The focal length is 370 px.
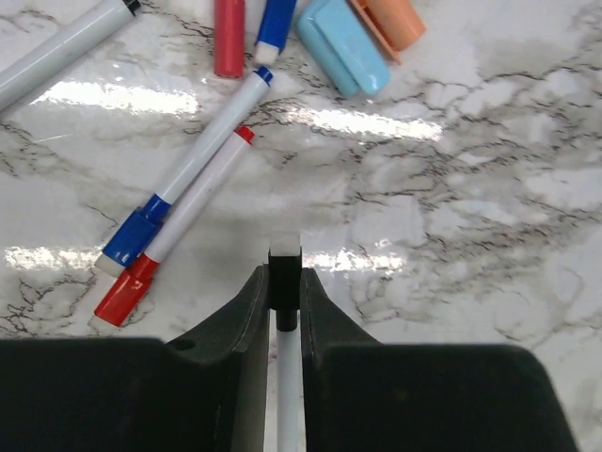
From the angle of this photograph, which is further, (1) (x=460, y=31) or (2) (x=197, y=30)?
(1) (x=460, y=31)

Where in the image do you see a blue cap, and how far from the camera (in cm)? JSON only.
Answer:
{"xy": [133, 240], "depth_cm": 15.5}

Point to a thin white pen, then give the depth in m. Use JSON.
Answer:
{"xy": [284, 378], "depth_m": 0.155}

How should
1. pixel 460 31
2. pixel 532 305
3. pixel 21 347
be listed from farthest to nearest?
pixel 532 305 > pixel 460 31 > pixel 21 347

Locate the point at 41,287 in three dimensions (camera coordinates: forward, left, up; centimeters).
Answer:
(16.2, 11.6, -2.5)

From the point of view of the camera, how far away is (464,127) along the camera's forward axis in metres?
0.194

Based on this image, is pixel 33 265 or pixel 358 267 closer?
pixel 33 265

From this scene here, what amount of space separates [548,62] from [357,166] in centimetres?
12.1

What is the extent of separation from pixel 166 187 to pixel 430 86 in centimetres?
13.6

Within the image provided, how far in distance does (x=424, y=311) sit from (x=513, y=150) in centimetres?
10.4

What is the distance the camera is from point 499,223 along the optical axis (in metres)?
0.213

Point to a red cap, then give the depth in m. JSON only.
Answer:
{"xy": [123, 297], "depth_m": 0.160}

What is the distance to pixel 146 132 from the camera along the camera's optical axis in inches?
6.20

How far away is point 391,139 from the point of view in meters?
0.185

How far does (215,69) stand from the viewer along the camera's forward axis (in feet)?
0.503

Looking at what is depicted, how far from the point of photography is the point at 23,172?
0.492ft

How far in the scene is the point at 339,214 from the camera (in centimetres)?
18.8

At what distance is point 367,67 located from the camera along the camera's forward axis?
0.512 ft

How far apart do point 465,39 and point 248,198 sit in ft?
0.439

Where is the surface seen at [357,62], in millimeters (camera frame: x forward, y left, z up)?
(155, -23, 71)
